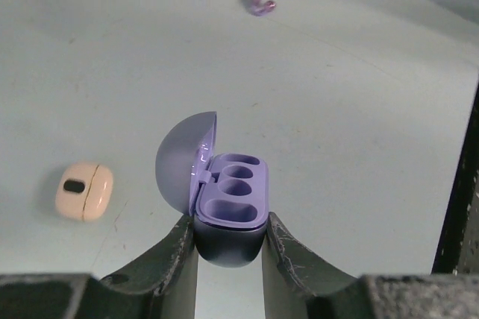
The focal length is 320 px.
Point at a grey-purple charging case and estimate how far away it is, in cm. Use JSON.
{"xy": [212, 186], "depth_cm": 12.6}
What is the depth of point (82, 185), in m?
0.28
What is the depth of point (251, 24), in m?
0.39
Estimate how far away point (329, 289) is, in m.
0.07
